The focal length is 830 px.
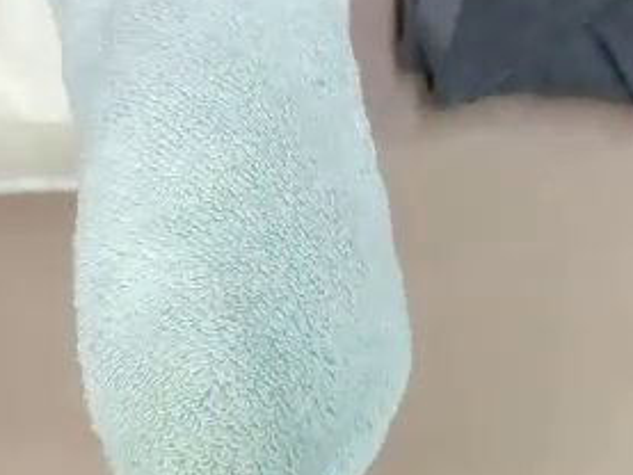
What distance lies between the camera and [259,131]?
154mm

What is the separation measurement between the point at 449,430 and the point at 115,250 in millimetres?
440

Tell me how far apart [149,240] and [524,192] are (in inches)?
16.03

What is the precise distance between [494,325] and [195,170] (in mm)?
411

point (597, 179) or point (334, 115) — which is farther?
point (597, 179)

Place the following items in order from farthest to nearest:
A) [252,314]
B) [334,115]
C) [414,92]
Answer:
[414,92] > [334,115] > [252,314]

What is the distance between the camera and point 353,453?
14.3 centimetres

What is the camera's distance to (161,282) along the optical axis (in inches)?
5.34

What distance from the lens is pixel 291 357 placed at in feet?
0.45

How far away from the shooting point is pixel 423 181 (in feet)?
1.68

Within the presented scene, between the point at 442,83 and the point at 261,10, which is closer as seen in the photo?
the point at 261,10

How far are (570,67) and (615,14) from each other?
39 millimetres

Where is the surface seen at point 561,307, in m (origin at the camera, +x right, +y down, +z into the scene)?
(0.161, 0.042, 0.526)

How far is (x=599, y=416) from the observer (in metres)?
0.54

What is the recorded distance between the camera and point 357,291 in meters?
0.15

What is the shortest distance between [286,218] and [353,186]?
0.062ft

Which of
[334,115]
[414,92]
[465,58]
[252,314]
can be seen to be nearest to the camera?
[252,314]

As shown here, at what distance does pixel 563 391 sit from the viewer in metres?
0.54

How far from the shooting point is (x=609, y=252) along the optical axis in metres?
0.52

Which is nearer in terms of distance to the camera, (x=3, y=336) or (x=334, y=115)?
(x=334, y=115)

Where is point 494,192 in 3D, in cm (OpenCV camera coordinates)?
(11.2, -2.9, 51.3)

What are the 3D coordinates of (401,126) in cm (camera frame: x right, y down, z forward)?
(5.2, -6.8, 50.5)
